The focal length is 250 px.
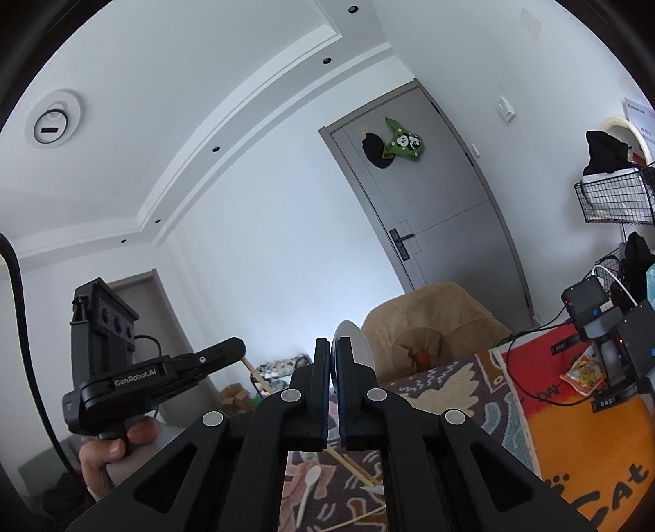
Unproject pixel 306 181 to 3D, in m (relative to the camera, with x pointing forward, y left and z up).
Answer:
(1.832, 0.196, 0.776)

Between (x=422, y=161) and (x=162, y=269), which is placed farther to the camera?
(x=162, y=269)

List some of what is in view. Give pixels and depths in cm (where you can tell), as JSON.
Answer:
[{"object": "white spoon", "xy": [354, 340]}, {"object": "loose spoon", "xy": [309, 487], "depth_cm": 36.5}]

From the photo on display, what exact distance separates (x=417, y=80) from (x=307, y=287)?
1.88 meters

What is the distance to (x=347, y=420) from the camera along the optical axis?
0.235ft

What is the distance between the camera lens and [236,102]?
1.43 meters

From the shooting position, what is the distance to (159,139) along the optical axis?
1.43 metres

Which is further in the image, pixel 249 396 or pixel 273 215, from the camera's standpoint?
pixel 249 396

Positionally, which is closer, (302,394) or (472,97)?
(302,394)

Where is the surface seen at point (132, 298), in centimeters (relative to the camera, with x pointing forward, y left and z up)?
(218.8, 224.8, -19.2)

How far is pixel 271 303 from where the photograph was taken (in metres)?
2.20

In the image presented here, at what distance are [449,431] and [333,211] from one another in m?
1.85

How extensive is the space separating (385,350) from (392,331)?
0.236 ft

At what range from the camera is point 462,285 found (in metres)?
1.62

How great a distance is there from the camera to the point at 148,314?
7.588ft

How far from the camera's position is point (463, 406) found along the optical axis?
397 mm

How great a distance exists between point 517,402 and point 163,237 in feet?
10.83

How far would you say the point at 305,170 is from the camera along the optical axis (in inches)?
71.35
